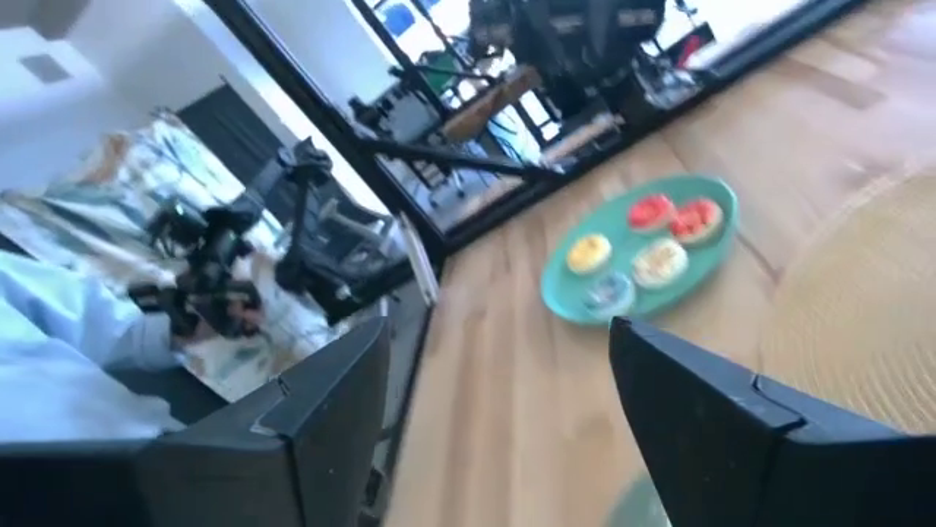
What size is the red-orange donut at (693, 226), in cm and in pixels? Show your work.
True span ~ 4.5 cm
Edge pixels: (673, 236), (718, 206)
Apparent span = sqrt((718 - 673)**2 + (236 - 206)**2) = 54 px
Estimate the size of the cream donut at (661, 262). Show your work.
True span ~ 4.7 cm
Edge pixels: (635, 282), (681, 248)
Apparent span = sqrt((681 - 635)**2 + (282 - 248)**2) = 57 px
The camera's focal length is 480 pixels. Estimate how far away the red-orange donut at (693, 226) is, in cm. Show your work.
Distance from the camera = focal length * true span / apparent span = 480 * 4.5 / 54 = 40.0 cm
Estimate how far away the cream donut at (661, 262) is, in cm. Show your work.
Distance from the camera = focal length * true span / apparent span = 480 * 4.7 / 57 = 39.6 cm
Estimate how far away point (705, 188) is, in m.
0.449
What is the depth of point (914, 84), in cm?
40.3
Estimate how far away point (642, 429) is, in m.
0.092
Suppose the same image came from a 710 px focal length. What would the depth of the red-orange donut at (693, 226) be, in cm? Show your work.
Distance from the camera = focal length * true span / apparent span = 710 * 4.5 / 54 = 59.2 cm
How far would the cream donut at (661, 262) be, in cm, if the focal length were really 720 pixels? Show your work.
Distance from the camera = focal length * true span / apparent span = 720 * 4.7 / 57 = 59.4 cm
